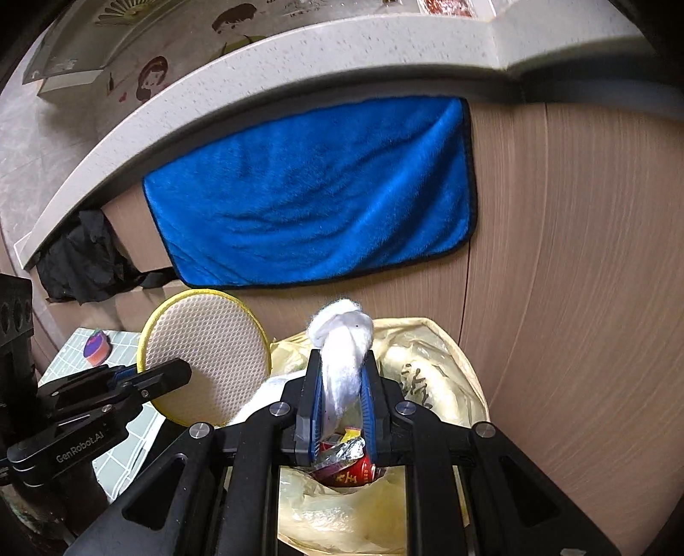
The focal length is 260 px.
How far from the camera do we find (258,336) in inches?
7.84

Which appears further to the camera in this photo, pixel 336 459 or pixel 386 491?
pixel 336 459

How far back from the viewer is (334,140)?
20.1 cm

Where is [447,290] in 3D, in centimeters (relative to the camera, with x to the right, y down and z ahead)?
(11.9, 0.1, 27.7)

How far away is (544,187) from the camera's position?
15.2 cm

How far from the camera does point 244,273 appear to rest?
28.1 centimetres

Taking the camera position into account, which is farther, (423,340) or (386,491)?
(423,340)

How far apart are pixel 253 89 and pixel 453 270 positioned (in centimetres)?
26.3

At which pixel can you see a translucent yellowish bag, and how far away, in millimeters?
(449, 377), 232 millimeters

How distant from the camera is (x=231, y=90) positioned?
16.7cm

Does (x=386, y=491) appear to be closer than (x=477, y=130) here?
Yes

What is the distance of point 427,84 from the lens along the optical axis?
166 millimetres

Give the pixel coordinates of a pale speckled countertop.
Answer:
[342, 47]

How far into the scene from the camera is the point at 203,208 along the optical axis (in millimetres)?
247

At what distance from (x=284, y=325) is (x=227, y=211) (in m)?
0.161

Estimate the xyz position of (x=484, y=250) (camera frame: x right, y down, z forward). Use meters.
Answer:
(0.150, -0.041, 0.244)

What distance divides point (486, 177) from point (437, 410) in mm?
221

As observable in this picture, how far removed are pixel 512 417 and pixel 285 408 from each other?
291mm

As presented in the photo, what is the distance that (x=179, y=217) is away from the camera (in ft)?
0.830

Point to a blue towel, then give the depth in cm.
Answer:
(316, 197), 23.1 cm
